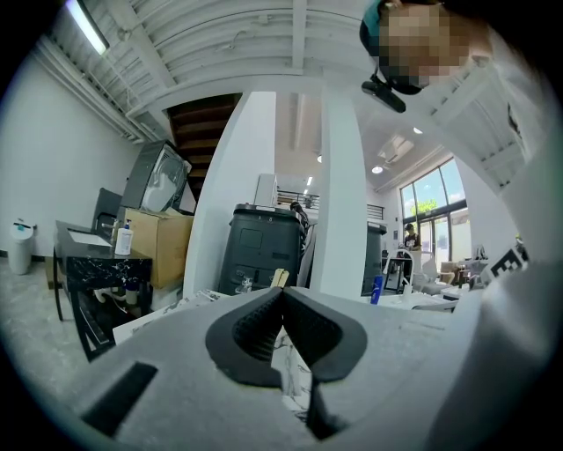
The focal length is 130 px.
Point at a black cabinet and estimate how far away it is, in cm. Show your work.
Pixel: (265, 247)
Opposite edges: (226, 245), (299, 259)
Apparent span = sqrt((299 - 226)^2 + (259 - 245)^2) = 74 px
Physical span: about 54.8 cm
Depth = focal length * physical span / apparent span = 130 * 54.8 / 74 = 96.3 cm
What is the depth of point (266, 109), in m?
1.805
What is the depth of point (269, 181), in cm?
213.8
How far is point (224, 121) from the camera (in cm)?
159.1
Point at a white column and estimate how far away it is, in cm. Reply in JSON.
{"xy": [342, 203], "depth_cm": 61.5}
